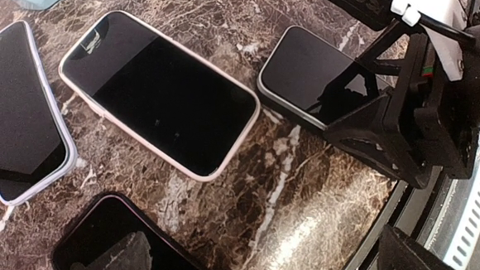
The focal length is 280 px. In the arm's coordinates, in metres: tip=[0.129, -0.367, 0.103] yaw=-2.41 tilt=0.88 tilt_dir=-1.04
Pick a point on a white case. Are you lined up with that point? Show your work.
White case: pixel (61, 171)
Spot straight below the gripper: (231, 238)
Offset right in the image ≈ -0.119 m
Offset up in the image ≈ 0.034 m
Image right, in the arm's axes = (cos(yaw), sin(yaw)) = (cos(-2.41), sin(-2.41)) = (-0.744, -0.668)
Image up, in the arm's axes = (-sin(yaw), cos(yaw)) = (0.668, -0.744)
Move = offset right × image right + offset up × image up = -0.119 × (-0.744, -0.668) + 0.034 × (0.668, -0.744) = (0.111, 0.054) m
New position = tip + move = (0.129, -0.367) + (0.111, 0.054) = (0.240, -0.313) m
Length of the move = √(0.111² + 0.054²) = 0.123 m
Lined up (within 0.02 m)? 0.123 ≥ 0.02, so no
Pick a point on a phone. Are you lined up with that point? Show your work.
Phone: pixel (186, 110)
Spot straight below the gripper: (231, 238)
Offset right in the image ≈ -0.034 m
Offset up in the image ≈ 0.085 m
Image right, in the arm's axes = (cos(yaw), sin(yaw)) = (cos(-2.41), sin(-2.41)) = (-0.744, -0.668)
Image up, in the arm's axes = (-sin(yaw), cos(yaw)) = (0.668, -0.744)
Move = offset right × image right + offset up × image up = -0.034 × (-0.744, -0.668) + 0.085 × (0.668, -0.744) = (0.082, -0.041) m
New position = tip + move = (0.129, -0.367) + (0.082, -0.041) = (0.211, -0.408) m
Length of the move = √(0.082² + (-0.041)²) = 0.092 m
Lined up (within 0.02 m)? 0.092 ≥ 0.02, so no
